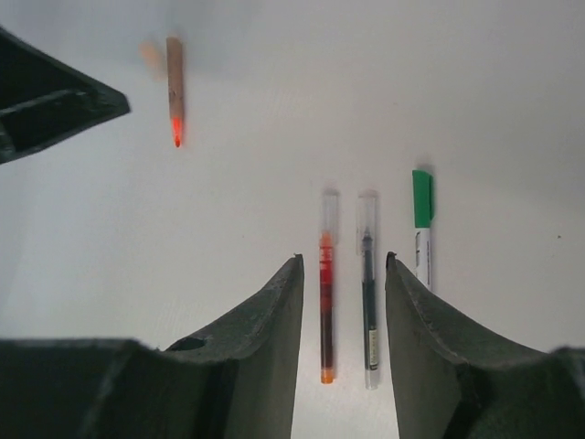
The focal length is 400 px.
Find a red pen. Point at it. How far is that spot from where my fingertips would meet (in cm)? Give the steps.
Where the fingertips would meet: at (345, 264), depth: about 14.9 cm
Red pen: at (328, 228), depth: about 31.0 cm
Ahead = object depth - fingertip depth = 31.0 - 14.9 = 16.1 cm
Right of the fingertips: about -1.5 cm
Down from the fingertips: about -1.0 cm
Total distance = sqrt(ahead^2 + right^2 + down^2) = sqrt(16.1^2 + (-1.5)^2 + (-1.0)^2) = 16.2 cm
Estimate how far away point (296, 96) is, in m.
0.325
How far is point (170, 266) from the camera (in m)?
0.355
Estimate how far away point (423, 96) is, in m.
0.294
